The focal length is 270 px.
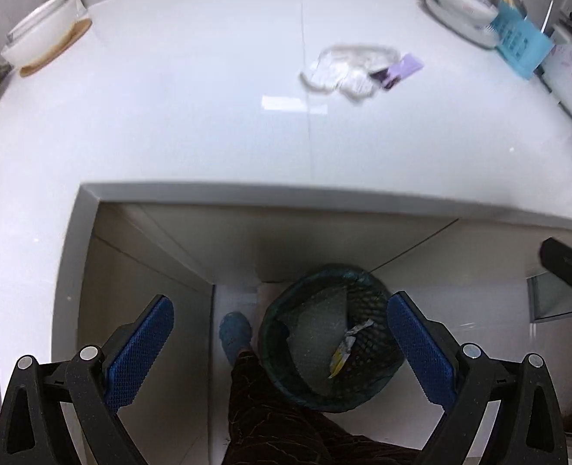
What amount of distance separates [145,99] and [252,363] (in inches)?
29.97

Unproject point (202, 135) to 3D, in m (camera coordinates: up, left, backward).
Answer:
(0.081, 0.069, -0.204)

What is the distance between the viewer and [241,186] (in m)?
0.196

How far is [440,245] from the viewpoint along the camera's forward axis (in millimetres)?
389

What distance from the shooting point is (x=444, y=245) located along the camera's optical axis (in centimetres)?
38.7

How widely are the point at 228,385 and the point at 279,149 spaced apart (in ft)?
2.983

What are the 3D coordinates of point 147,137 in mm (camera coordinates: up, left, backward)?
(83, 122, -201)

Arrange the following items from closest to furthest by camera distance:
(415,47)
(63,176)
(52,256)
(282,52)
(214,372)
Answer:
(52,256) < (63,176) < (282,52) < (415,47) < (214,372)

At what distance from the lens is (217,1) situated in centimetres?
30.3

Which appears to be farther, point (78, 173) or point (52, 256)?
point (78, 173)

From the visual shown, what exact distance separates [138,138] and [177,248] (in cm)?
27.8

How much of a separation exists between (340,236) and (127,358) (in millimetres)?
317

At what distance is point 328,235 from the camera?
0.353 metres

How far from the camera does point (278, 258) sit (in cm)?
48.4

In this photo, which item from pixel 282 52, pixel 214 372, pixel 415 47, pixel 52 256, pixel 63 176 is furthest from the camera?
pixel 214 372

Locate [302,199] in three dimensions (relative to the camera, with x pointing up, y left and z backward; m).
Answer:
(0.026, -0.013, -0.212)

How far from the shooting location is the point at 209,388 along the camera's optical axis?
82.7cm

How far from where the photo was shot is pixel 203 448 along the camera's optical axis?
0.670m

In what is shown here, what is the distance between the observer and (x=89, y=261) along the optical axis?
0.236m

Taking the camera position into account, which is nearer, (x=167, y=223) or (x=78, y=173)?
(x=78, y=173)

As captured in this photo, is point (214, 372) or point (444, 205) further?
point (214, 372)

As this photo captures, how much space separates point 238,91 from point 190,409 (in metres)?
0.762

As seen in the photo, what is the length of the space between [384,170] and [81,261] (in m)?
0.278
